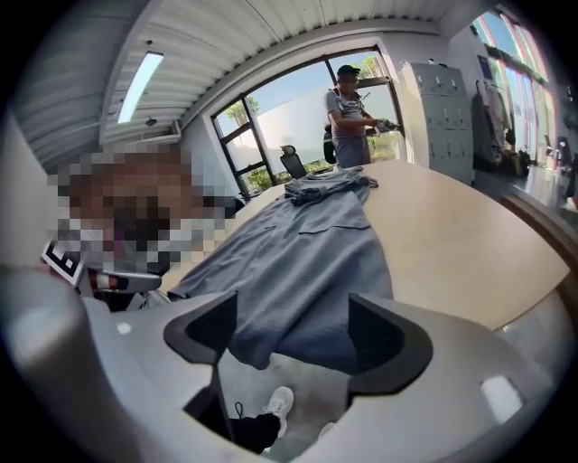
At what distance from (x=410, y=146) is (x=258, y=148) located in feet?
8.91

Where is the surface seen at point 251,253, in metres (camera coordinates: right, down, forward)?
(-0.094, 0.058, 0.292)

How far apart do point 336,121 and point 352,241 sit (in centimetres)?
138.9

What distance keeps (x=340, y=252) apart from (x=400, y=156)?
2.85 m

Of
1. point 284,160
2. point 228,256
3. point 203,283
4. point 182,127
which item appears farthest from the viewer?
point 182,127

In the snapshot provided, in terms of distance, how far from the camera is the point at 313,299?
15.2 cm

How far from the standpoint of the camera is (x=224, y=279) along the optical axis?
243 millimetres

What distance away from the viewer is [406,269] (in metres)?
0.15

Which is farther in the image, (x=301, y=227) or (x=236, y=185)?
(x=236, y=185)

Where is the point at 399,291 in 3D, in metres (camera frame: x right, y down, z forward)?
(0.125, 0.076, 0.128)

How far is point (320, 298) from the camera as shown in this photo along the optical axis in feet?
0.50

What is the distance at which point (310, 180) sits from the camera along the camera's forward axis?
27.76 inches

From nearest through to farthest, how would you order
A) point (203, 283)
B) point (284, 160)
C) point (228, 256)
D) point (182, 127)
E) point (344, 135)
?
point (203, 283) < point (228, 256) < point (344, 135) < point (284, 160) < point (182, 127)

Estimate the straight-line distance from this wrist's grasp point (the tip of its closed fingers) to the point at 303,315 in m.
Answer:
0.06

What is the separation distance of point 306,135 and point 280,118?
0.60m

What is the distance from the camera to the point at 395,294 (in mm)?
128

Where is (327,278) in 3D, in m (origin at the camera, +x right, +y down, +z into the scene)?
(0.044, 0.067, 0.168)

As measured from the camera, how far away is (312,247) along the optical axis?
0.23 m

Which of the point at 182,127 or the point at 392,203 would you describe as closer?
the point at 392,203

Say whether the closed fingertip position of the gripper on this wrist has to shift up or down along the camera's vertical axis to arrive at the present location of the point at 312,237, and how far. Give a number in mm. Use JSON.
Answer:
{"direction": "up", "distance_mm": 34}

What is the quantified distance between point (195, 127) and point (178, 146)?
787 mm

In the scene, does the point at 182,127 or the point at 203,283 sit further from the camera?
the point at 182,127

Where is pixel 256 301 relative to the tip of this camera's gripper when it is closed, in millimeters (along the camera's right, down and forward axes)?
(-46, 53, 71)

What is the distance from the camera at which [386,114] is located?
5.205ft

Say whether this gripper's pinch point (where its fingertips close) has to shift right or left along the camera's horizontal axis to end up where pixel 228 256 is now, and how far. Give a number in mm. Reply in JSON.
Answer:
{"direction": "left", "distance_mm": 153}

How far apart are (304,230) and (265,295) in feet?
0.51

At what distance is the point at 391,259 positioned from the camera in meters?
0.17
